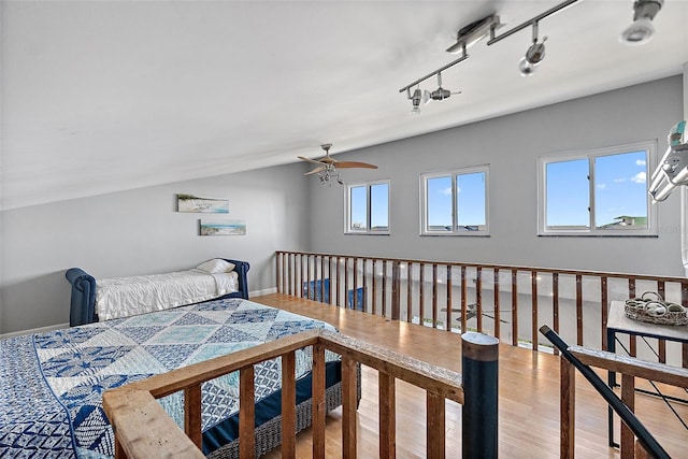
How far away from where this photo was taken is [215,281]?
4742mm

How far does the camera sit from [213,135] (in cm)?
245

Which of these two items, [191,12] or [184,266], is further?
[184,266]

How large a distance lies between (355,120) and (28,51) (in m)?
2.53

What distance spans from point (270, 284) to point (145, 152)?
13.8ft

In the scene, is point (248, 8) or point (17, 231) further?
point (17, 231)

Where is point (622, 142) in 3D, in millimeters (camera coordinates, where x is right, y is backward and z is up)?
(3145, -3508, 982)

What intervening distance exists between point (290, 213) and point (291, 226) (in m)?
0.28

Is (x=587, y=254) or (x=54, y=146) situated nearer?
(x=54, y=146)

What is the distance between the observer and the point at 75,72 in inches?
43.8

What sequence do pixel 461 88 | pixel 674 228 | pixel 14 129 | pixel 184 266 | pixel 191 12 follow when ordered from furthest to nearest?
pixel 184 266 → pixel 674 228 → pixel 461 88 → pixel 14 129 → pixel 191 12

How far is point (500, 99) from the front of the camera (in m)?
3.15

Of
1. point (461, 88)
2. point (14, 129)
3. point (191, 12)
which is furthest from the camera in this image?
point (461, 88)

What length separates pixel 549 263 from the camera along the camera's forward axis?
3.98 metres

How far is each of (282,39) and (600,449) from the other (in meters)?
2.71

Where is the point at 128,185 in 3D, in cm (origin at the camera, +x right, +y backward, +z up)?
(-291, -420, 60)

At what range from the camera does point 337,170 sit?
6660 millimetres

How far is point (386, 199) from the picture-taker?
5.88 meters

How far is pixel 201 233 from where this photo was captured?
213 inches

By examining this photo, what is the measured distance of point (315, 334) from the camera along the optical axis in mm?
1193

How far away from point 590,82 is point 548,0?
2.18 meters

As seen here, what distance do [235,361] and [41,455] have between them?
0.88 metres

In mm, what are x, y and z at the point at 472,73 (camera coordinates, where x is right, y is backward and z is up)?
(934, -2262, 1133)
